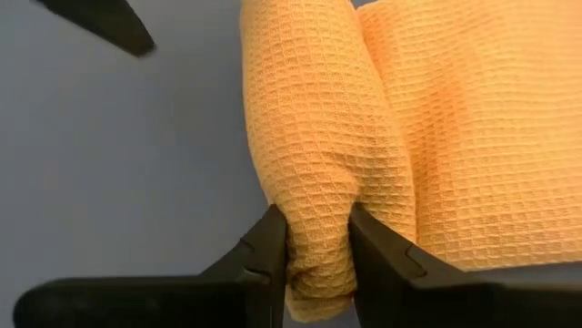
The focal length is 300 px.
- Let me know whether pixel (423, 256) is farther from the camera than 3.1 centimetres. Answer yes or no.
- Yes
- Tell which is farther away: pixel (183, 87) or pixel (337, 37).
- Pixel (183, 87)
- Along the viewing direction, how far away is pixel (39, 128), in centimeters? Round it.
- Approximately 16 centimetres
